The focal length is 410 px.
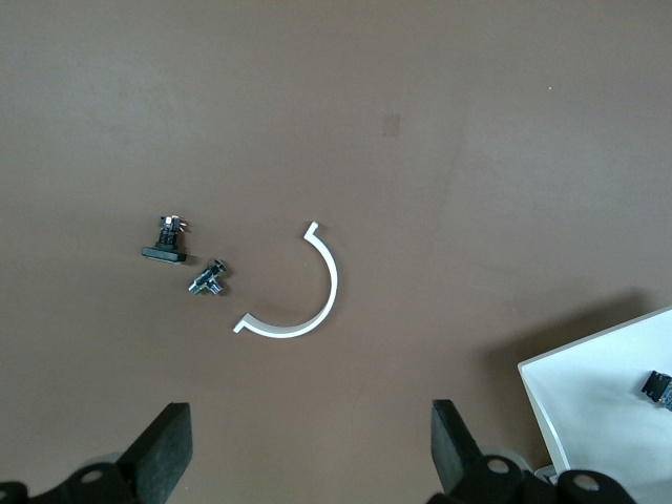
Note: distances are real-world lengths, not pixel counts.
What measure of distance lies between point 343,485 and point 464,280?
373 millimetres

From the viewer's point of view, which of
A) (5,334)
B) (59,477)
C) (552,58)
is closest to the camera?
(552,58)

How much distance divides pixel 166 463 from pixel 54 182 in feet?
1.90

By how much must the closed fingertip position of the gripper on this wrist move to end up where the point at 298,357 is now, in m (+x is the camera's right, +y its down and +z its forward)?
(-0.050, 0.087, 0.437)

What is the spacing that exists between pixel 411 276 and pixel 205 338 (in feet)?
1.03

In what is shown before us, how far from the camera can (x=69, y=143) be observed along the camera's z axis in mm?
555

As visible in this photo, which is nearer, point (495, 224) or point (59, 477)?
point (495, 224)

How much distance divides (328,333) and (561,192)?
379 millimetres

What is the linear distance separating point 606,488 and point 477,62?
1.786 feet

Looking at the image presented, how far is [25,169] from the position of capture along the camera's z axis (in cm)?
56.2

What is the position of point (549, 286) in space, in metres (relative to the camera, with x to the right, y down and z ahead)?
(0.299, 0.042, 0.576)

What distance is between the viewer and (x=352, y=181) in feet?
1.83

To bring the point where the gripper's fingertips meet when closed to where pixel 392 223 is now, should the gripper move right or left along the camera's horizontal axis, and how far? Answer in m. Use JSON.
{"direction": "right", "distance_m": 0.084}

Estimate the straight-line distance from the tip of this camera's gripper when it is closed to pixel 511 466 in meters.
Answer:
0.08

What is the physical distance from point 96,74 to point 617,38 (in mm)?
684

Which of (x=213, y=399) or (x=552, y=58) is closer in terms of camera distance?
(x=552, y=58)

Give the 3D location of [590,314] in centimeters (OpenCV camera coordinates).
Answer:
(36.2, 8.3, 58.1)

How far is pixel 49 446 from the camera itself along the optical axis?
635 millimetres

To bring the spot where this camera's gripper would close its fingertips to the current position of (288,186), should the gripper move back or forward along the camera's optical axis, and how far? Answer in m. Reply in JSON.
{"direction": "forward", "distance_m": 0.395}

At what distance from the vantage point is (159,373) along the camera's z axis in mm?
611

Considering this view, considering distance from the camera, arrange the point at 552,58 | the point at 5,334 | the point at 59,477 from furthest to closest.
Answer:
1. the point at 59,477
2. the point at 5,334
3. the point at 552,58

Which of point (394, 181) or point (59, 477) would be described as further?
point (59, 477)

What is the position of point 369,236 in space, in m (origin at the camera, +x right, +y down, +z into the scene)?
(0.042, -0.028, 0.569)

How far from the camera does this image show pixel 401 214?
0.56m

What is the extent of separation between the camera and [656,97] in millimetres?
529

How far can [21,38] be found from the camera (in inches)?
21.02

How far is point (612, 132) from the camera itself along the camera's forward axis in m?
0.54
